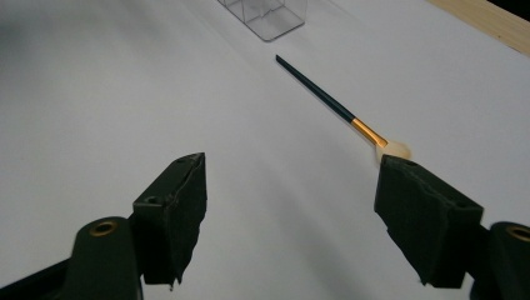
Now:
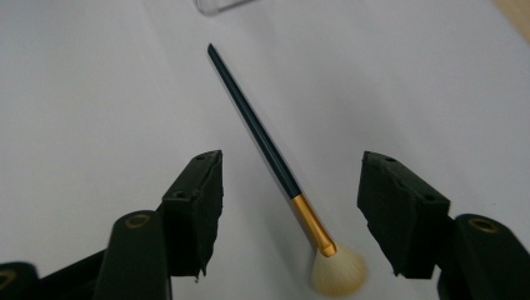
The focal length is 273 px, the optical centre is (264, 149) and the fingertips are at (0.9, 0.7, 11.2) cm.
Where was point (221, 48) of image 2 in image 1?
[284, 57]
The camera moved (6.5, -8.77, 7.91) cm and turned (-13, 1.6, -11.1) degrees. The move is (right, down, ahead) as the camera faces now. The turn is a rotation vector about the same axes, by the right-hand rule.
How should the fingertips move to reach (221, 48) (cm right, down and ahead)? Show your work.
Same point in image 1: (284, 57)
Lens distortion: small
Without the rotation = (284, 57) rotated by (13, -1.6, 11.1) degrees = (304, -13)
Disparity in x = 304 - 221 = 83 px
Pixels from centre = 304 - 264 = 40 px
Depth = (focal length · move right - pixels from centre · move ahead) / disparity = (273 · 6.5 - 40 · 7.91) / 83 = (1774.5 - 316.4) / 83 = 1458.1 / 83 = 17.6 cm
Right of the camera = (x - centre x) · depth / focal length = (221 - 264) · 17.6 / 273 = -2.8 cm
Down from the camera = (y - centre y) · depth / focal length = (48 - 149) · 17.6 / 273 = -6.5 cm
From the fingertips = (right, down, depth) - fingertips = (-2.8, -6.5, 17.6) - (0.9, 0.7, 11.2) = (-3.7, -7.2, 6.4) cm
Would closing now pinch that exact spot? no
